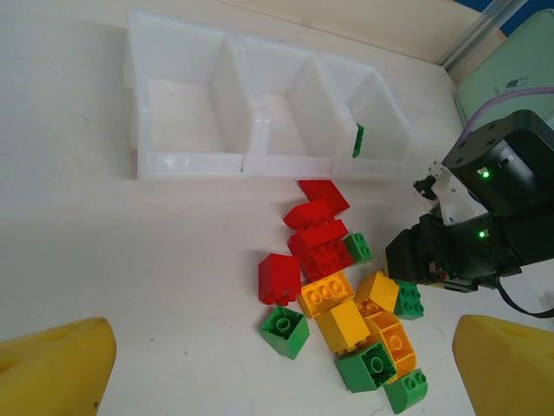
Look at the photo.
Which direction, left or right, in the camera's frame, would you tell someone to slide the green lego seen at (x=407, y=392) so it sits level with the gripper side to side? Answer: left
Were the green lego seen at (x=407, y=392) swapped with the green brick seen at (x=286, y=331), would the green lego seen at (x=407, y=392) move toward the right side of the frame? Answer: no
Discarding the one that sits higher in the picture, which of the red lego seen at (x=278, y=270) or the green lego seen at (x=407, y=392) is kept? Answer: the green lego
